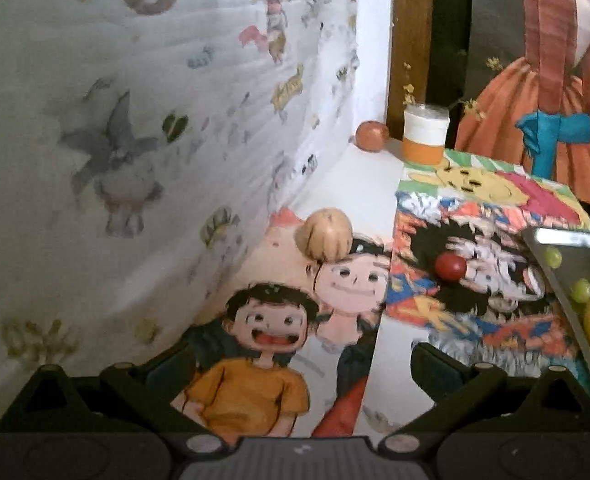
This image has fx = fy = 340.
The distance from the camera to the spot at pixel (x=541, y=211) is 0.440 meters.
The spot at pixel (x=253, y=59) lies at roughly 0.210 meters from the camera.
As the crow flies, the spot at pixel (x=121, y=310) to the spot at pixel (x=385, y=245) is 0.285 meters.
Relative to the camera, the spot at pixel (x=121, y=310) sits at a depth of 0.149 meters.
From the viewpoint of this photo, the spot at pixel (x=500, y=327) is 0.256 meters away.
